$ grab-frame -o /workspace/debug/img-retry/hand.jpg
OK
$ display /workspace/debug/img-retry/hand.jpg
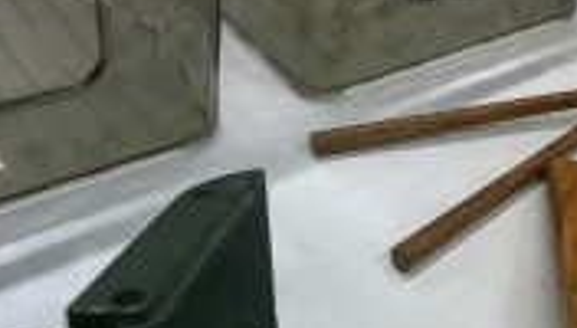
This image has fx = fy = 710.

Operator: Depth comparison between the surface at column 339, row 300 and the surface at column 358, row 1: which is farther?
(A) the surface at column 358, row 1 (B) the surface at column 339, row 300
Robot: (A)
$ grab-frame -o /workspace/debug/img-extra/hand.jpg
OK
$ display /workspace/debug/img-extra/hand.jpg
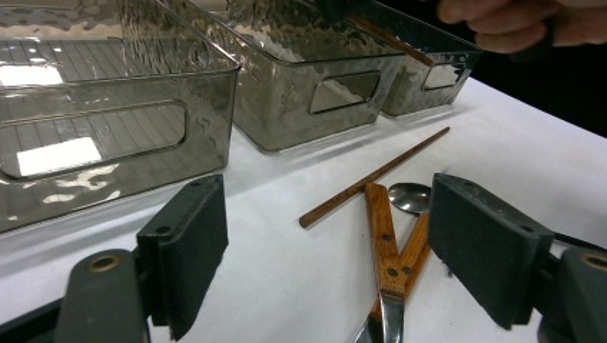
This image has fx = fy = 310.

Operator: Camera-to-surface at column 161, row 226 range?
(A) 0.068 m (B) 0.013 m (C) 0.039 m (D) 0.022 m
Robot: (A)
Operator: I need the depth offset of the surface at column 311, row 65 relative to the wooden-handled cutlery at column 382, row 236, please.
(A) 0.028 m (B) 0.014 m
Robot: (A)
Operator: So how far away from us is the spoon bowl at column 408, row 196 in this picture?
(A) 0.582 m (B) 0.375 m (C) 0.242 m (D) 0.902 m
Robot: (C)
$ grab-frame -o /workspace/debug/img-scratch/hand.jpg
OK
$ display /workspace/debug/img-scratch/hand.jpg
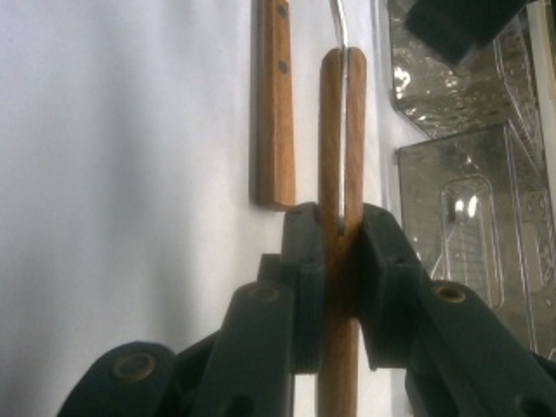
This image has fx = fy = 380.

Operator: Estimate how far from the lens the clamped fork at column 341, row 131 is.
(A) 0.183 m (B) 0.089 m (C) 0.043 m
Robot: (B)
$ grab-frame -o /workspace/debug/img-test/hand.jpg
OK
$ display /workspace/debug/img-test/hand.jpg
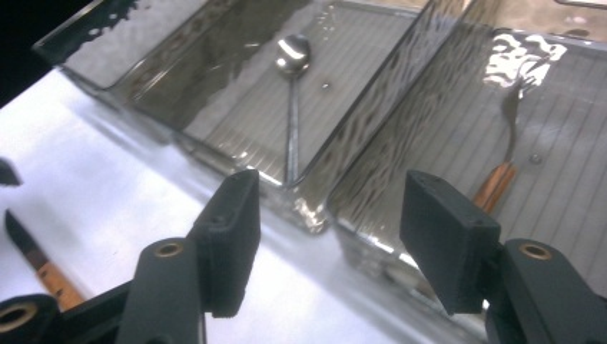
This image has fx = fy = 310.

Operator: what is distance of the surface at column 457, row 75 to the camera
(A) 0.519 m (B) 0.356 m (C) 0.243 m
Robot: (C)
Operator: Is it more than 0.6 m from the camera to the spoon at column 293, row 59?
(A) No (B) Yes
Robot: (A)
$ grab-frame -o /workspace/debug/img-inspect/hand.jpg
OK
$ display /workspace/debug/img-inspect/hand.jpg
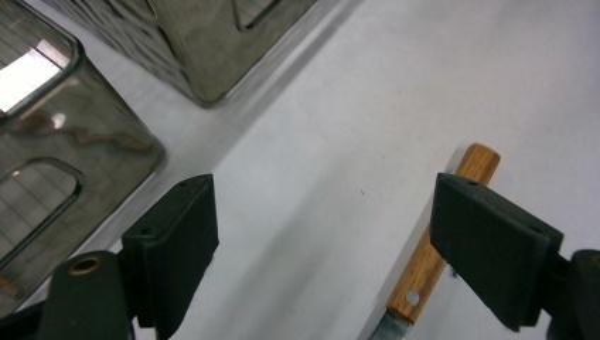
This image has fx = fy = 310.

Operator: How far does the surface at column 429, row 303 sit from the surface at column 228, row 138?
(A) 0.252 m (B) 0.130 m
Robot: (B)
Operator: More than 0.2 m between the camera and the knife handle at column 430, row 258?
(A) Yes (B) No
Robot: (B)
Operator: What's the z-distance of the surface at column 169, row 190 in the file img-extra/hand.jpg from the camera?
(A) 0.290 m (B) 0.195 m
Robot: (B)
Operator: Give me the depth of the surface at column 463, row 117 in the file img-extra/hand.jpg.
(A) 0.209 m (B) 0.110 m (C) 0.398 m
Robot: (C)
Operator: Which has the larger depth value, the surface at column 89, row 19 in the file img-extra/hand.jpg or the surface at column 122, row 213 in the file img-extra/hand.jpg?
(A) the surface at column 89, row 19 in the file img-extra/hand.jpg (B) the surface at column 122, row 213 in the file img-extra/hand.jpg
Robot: (A)
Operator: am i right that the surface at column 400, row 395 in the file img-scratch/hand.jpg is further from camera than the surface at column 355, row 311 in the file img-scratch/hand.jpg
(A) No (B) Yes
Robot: (B)
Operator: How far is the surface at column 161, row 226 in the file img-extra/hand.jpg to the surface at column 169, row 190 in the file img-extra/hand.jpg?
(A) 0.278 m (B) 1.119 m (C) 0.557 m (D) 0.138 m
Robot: (D)
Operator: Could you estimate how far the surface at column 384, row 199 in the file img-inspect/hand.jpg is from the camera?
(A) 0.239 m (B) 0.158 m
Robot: (B)
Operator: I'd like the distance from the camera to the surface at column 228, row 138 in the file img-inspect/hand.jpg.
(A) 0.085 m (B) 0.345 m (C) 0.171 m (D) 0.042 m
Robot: (C)
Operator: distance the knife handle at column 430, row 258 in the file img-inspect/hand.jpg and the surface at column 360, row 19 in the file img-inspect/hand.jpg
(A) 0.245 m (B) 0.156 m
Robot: (B)
